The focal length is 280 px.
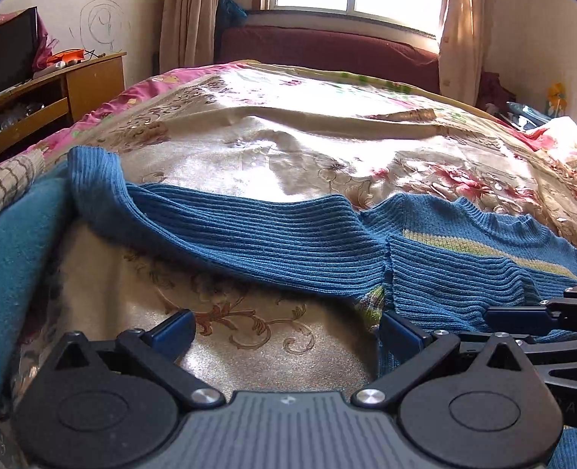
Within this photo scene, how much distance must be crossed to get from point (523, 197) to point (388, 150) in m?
0.24

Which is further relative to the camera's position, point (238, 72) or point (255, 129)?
point (238, 72)

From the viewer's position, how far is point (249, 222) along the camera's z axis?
8.19 inches

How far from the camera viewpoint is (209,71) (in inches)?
32.08

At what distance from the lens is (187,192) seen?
21.8cm

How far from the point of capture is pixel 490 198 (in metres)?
0.33

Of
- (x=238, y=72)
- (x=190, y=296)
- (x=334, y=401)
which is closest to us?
(x=334, y=401)

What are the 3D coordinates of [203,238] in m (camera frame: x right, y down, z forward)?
(-0.059, 0.003, 0.190)

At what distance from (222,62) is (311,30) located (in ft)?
2.32

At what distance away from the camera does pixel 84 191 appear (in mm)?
198

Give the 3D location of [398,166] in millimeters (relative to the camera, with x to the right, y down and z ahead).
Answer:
(149, -93, 354)

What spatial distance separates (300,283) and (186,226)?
0.09 meters

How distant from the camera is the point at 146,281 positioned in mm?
165

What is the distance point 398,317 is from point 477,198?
0.999 ft

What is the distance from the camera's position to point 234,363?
0.452ft

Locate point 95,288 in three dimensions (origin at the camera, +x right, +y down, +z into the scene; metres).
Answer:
(-0.131, 0.035, 0.156)

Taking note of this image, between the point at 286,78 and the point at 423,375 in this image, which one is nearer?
the point at 423,375

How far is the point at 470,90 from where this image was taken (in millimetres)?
1438

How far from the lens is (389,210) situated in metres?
0.27

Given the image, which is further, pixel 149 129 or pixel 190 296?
pixel 149 129

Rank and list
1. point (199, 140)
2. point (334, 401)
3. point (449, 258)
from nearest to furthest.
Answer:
point (334, 401), point (449, 258), point (199, 140)

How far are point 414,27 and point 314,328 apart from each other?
233.8 centimetres

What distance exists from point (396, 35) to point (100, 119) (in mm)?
2016
